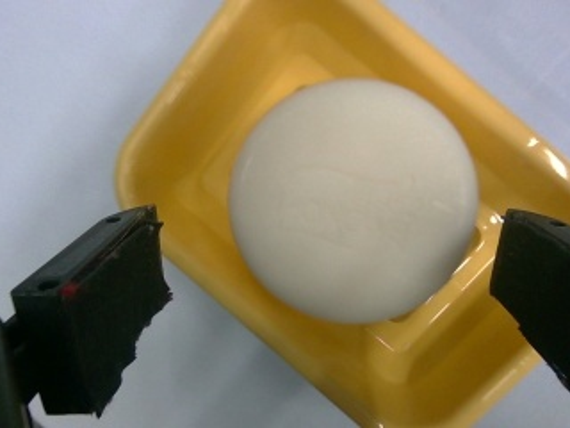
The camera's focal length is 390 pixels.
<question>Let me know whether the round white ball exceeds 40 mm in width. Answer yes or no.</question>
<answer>yes</answer>
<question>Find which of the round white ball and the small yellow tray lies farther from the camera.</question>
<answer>small yellow tray</answer>
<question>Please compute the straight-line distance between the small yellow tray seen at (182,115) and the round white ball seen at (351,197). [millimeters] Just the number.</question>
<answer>59</answer>
